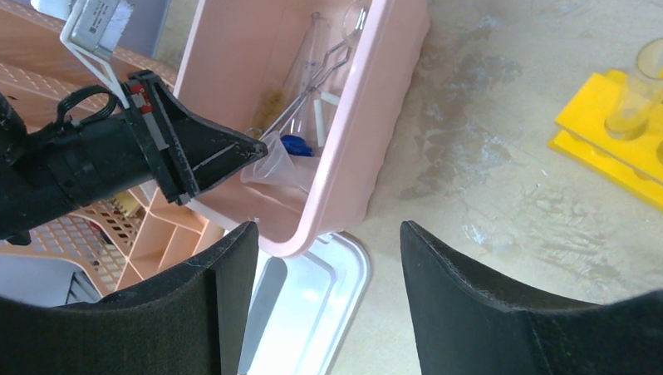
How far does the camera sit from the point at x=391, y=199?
0.396 m.

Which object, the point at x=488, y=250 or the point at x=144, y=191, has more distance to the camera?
The point at x=144, y=191.

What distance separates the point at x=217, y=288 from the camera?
0.094 m.

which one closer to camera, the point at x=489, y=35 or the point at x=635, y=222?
The point at x=635, y=222.

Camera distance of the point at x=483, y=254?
0.344 m.

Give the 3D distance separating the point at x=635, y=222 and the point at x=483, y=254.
0.120 m.

